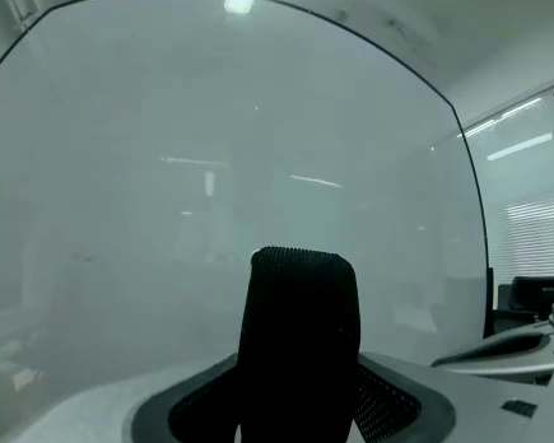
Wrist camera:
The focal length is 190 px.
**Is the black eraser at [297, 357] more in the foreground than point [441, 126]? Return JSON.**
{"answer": true}

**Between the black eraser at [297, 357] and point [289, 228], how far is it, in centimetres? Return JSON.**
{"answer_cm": 12.2}

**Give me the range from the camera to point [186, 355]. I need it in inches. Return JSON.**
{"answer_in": 5.0}

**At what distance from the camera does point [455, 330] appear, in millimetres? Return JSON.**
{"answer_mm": 247}

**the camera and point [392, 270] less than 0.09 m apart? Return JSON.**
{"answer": false}

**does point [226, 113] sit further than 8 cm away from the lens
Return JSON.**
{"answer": true}

